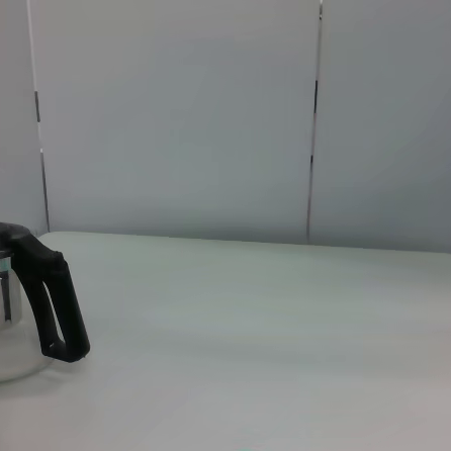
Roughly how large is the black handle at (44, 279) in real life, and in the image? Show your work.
Real size ≈ 10.7 cm
Opposite edges: (28, 233), (73, 361)
Size in the image = √((73 - 28)² + (361 - 233)²) = 136 px
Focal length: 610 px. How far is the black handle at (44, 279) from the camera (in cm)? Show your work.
Distance = focal length · real size / size in the image = 610 · 10.7 / 136 = 48.0 cm
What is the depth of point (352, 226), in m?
0.816
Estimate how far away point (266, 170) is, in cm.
82.0
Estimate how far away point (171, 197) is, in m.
0.863
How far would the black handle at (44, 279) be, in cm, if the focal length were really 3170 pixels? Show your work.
Distance = focal length · real size / size in the image = 3170 · 10.7 / 136 = 249.4 cm
